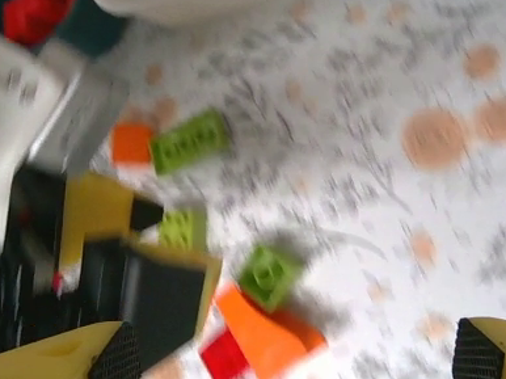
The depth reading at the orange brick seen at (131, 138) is 40.4 centimetres.
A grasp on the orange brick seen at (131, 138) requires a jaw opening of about 2.8 centimetres.
